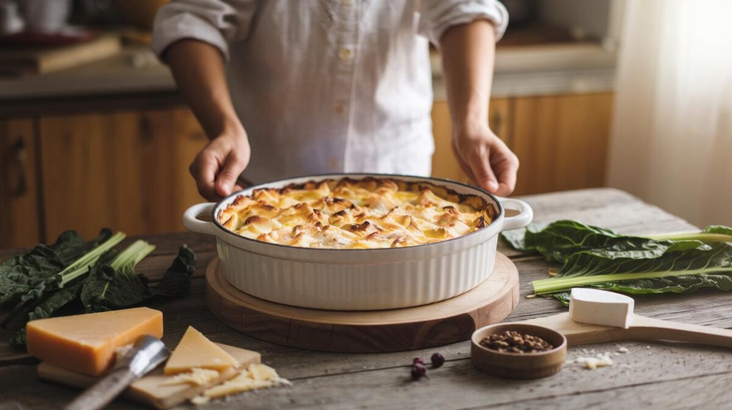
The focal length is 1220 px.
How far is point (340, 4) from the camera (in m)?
1.562
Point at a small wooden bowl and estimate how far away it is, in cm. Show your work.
Location: (519, 359)
Endpoints: (471, 352), (566, 354)
Apparent size = √((566 - 471)² + (354 - 352)²) = 95 px
Real size ≈ 8.6 cm
Distance from the camera = focal length · real size / apparent size = 1220 · 8.6 / 95 = 110.4 cm
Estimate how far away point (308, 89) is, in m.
1.612
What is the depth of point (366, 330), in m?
1.151
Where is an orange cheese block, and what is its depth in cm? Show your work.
Location: (90, 337)
Endpoints: (28, 348), (161, 324)
Apparent size = √((161 - 28)² + (348 - 324)²) = 135 px
Real size ≈ 12.3 cm
Distance from the camera = focal length · real size / apparent size = 1220 · 12.3 / 135 = 111.2 cm
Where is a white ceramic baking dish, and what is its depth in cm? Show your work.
Location: (358, 264)
Endpoints: (221, 262), (531, 218)
Apparent size = √((531 - 221)² + (262 - 218)²) = 313 px
Real size ≈ 30.2 cm
Distance from the camera = focal length · real size / apparent size = 1220 · 30.2 / 313 = 117.7 cm
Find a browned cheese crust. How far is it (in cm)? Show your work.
Location: (355, 214)
Endpoints: (216, 216), (495, 212)
Apparent size = √((495 - 216)² + (216 - 212)²) = 279 px
Real size ≈ 29.9 cm
Distance from the camera = focal length · real size / apparent size = 1220 · 29.9 / 279 = 130.7 cm
